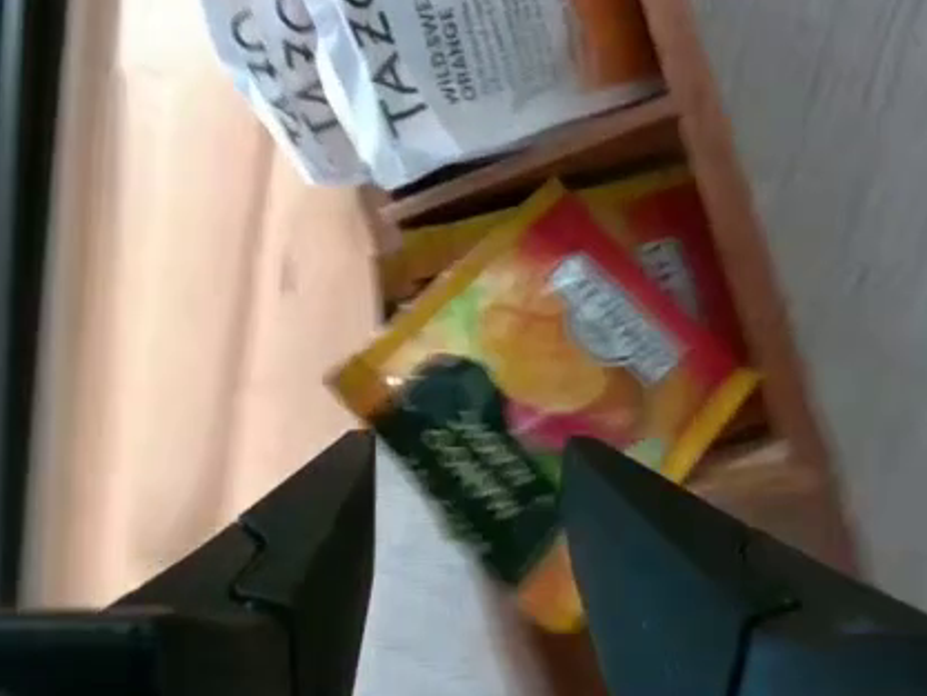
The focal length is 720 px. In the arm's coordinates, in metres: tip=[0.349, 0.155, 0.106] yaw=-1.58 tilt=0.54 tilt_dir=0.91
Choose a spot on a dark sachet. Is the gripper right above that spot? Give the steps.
Dark sachet: pixel (467, 470)
Spot straight below the gripper: (535, 445)
Offset right in the picture ≈ -0.011 m
Offset up in the picture ≈ -0.005 m
Picture right, in the arm's axes = (cos(yaw), sin(yaw)) = (cos(-1.58), sin(-1.58)) = (-0.009, -1.000)
Picture up, in the arm's axes = (-sin(yaw), cos(yaw)) = (1.000, -0.009)
Move = offset right × picture right + offset up × picture up = -0.011 × (-0.009, -1.000) + (-0.005) × (1.000, -0.009) = (-0.005, 0.011) m
Target = tip + move = (0.349, 0.155) + (-0.005, 0.011) = (0.344, 0.166) m
Length of the move = √((-0.005)² + 0.011²) = 0.012 m
Lined up (within 0.02 m)? 0.012 < 0.02, so yes
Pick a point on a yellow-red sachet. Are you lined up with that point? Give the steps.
Yellow-red sachet: pixel (590, 327)
Spot straight below the gripper: (535, 445)
Offset right in the picture ≈ 0.008 m
Offset up in the picture ≈ 0.022 m
Picture right, in the arm's axes = (cos(yaw), sin(yaw)) = (cos(-1.58), sin(-1.58)) = (-0.009, -1.000)
Picture up, in the arm's axes = (-sin(yaw), cos(yaw)) = (1.000, -0.009)
Move = offset right × picture right + offset up × picture up = 0.008 × (-0.009, -1.000) + 0.022 × (1.000, -0.009) = (0.022, -0.008) m
Target = tip + move = (0.349, 0.155) + (0.022, -0.008) = (0.371, 0.147) m
Length of the move = √(0.022² + (-0.008)²) = 0.023 m
Lined up (within 0.02 m)? 0.023 ≥ 0.02, so no
